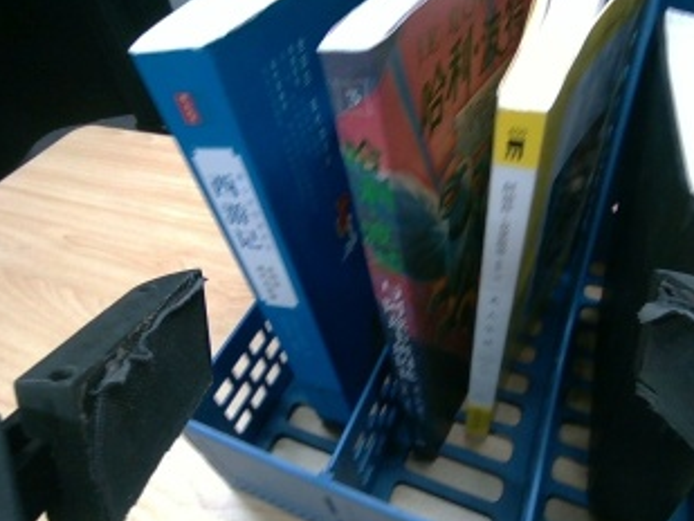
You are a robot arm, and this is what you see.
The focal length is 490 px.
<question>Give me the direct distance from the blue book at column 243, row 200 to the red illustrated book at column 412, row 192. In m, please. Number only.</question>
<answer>0.062</answer>
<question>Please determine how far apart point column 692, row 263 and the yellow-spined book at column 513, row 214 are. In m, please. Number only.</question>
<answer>0.054</answer>
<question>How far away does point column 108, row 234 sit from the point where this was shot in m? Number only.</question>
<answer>0.492</answer>
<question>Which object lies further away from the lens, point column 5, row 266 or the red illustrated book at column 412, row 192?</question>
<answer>point column 5, row 266</answer>
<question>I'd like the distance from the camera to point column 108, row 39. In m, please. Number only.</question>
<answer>1.456</answer>
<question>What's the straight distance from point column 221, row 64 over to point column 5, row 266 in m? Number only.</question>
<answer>0.445</answer>
